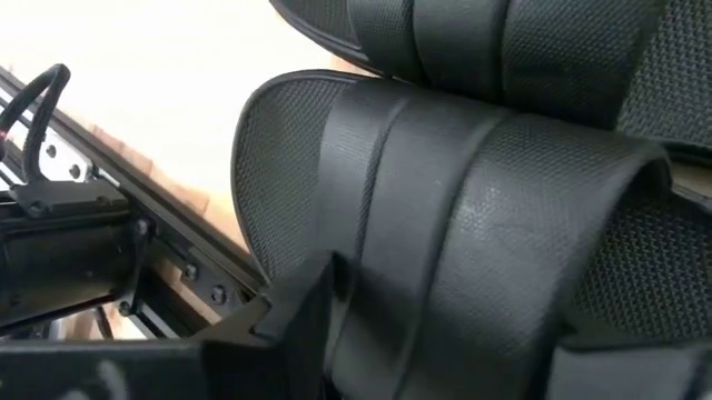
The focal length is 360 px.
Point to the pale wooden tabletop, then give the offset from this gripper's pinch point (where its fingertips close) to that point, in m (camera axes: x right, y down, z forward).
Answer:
(146, 101), offset (-0.142, -0.082, 0.112)

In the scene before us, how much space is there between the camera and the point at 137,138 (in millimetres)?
228

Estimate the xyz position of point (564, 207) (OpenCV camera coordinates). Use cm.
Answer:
(3.9, 0.1, 6.7)

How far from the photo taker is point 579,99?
7.5 cm

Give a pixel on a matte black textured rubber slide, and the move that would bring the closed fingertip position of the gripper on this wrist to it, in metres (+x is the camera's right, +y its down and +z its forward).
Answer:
(478, 211), offset (0.015, -0.017, -0.033)

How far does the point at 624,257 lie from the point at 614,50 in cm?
5.6

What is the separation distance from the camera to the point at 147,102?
0.726ft

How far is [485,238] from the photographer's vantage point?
7.6 cm

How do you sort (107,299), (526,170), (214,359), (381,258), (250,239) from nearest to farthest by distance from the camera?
(214,359) < (526,170) < (381,258) < (250,239) < (107,299)

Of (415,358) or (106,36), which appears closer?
(415,358)

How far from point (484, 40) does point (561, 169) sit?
0.109ft

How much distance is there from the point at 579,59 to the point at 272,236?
127 millimetres

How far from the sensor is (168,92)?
0.695 ft

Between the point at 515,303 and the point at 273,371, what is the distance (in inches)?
1.90

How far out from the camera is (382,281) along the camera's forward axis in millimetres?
94

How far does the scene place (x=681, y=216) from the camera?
0.291 feet

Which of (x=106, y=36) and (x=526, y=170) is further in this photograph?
(x=106, y=36)

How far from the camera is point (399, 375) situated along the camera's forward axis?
0.310ft

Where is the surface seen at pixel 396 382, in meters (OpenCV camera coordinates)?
(0.010, 0.048, 0.095)
